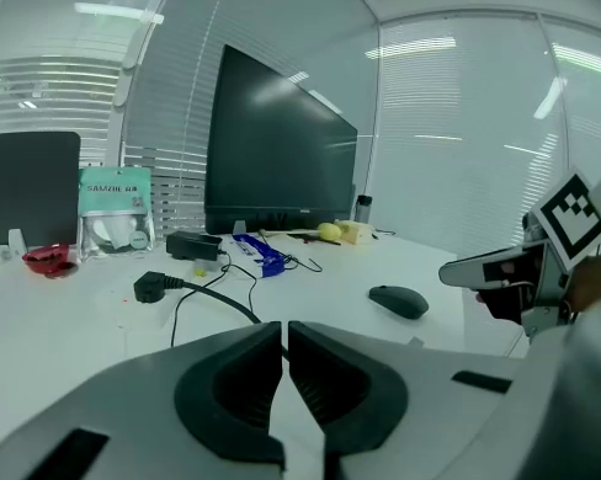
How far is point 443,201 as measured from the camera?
2.902ft

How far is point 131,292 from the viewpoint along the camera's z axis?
0.167 m

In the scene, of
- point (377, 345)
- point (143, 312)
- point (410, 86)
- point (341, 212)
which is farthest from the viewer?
point (410, 86)

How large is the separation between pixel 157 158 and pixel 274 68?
0.501 m

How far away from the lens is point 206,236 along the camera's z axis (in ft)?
1.003

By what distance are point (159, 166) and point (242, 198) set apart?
0.238 metres

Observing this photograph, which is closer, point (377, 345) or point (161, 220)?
point (377, 345)

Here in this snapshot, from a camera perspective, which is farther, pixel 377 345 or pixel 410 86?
pixel 410 86

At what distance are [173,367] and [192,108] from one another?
56.1 cm

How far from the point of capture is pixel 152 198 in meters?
0.369

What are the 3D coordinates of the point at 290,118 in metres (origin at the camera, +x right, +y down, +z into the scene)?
(-0.022, -0.312, 0.425)

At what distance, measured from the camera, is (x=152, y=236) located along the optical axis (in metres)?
0.330

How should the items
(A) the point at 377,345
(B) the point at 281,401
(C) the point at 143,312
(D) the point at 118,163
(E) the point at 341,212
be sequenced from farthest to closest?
(E) the point at 341,212, (D) the point at 118,163, (C) the point at 143,312, (B) the point at 281,401, (A) the point at 377,345

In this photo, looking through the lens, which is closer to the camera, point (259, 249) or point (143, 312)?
point (143, 312)

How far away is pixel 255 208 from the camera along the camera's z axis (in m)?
0.418

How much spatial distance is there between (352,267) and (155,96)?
2.159 ft

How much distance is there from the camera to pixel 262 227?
0.589 metres

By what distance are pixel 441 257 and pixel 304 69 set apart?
0.983 meters

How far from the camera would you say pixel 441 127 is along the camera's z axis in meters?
0.833

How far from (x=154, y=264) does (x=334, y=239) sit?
1.902 feet

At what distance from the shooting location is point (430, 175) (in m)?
0.918

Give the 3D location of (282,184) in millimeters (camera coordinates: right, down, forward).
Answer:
(-45, -144, 462)

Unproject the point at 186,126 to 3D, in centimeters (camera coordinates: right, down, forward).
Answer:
(-29.0, -29.7, 38.2)
